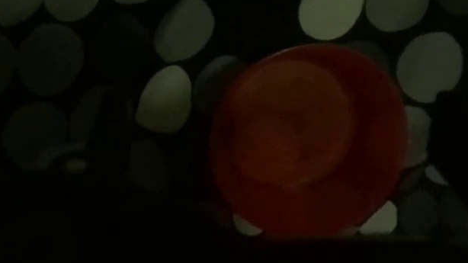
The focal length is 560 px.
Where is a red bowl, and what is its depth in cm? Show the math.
Position in the image: (309, 140)
Edge pixels: (210, 144), (407, 137)
Size in the image = sqrt((407 - 210)^2 + (144 - 137)^2) = 197 px
Actual size: about 12.0 cm
Depth = focal length * actual size / size in the image = 560 * 12.0 / 197 = 34.1 cm
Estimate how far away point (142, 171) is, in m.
0.374
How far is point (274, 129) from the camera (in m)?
0.371
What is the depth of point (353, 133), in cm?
36.9
